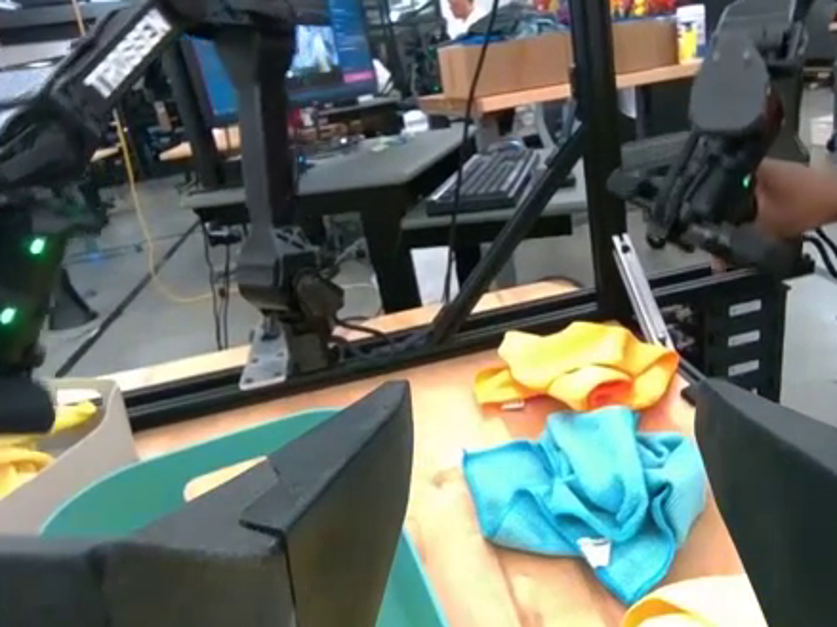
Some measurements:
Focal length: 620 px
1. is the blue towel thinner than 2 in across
No.
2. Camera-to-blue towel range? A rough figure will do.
17 in.
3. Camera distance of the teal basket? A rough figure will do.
15 in.
